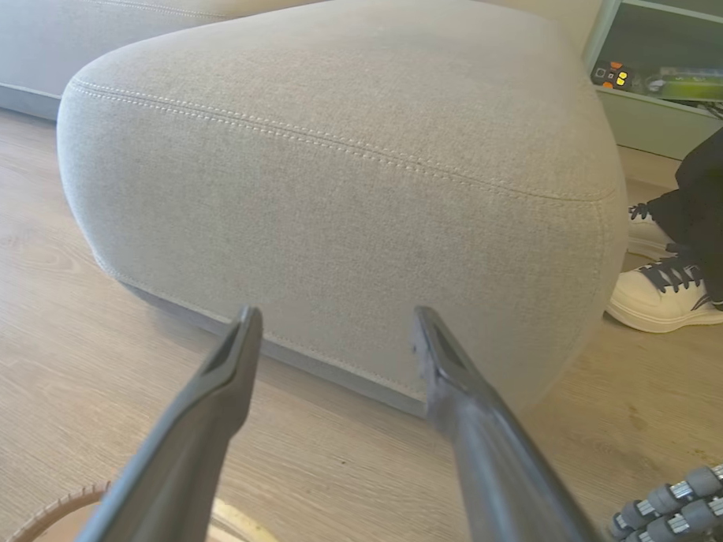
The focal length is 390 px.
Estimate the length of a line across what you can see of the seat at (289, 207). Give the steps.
True size: about 54.7 cm
Opposite edges: (69, 207), (627, 207)
Size in the image = 627 - 69 = 558 px
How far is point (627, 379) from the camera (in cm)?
58.7
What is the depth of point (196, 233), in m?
0.371
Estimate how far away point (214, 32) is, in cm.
41.6
